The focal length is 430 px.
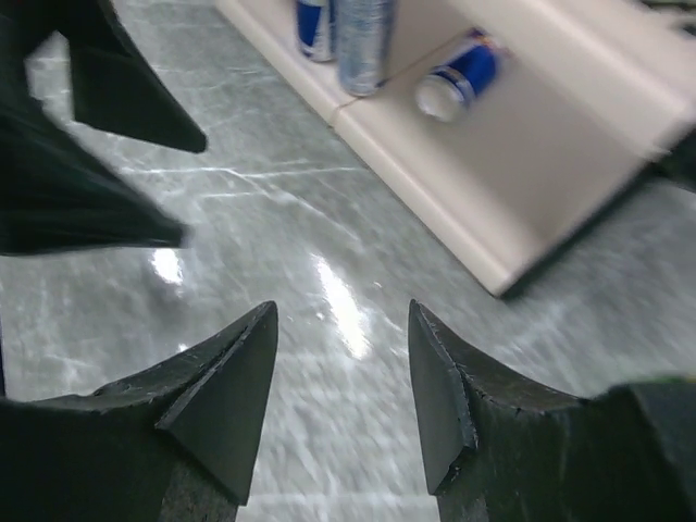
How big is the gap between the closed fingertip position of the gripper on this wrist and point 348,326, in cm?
22.1

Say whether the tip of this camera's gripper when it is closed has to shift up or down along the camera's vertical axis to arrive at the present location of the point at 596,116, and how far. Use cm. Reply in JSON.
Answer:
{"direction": "up", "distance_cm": 8.4}

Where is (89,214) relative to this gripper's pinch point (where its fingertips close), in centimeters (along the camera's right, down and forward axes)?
(-11.6, -3.8, 4.4)

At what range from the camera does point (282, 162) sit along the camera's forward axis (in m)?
0.425

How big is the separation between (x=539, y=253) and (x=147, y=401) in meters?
0.361

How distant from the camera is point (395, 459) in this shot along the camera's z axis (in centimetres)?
32.9

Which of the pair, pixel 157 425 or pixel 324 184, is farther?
pixel 324 184

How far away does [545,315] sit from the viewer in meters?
0.378

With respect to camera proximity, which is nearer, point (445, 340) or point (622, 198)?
point (445, 340)

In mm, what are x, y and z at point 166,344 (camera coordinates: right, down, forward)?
(-158, 71, 355)

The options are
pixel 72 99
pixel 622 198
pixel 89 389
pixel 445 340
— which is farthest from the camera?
pixel 89 389

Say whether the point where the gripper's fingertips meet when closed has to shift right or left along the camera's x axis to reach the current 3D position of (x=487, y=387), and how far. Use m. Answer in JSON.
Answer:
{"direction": "right", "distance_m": 0.028}

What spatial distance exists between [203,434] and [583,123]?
46.8 centimetres

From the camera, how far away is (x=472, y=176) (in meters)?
0.398

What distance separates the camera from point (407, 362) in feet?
1.174

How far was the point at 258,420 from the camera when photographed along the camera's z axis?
121mm

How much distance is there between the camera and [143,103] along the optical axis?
0.827 feet

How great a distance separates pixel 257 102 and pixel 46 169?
308 millimetres

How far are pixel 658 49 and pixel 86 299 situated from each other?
0.428 m

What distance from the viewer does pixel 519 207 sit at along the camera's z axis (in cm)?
38.8

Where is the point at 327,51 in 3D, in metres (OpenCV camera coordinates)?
(-0.029, -0.209, 0.430)

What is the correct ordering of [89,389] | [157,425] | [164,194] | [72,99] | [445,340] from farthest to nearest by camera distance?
[164,194]
[89,389]
[72,99]
[445,340]
[157,425]

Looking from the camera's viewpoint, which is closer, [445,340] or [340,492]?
[445,340]

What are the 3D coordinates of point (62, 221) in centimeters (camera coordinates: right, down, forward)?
(-13.3, -1.7, 19.2)

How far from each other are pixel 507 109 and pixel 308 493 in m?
0.394

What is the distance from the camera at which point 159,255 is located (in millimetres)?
384

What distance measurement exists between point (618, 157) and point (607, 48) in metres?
0.269
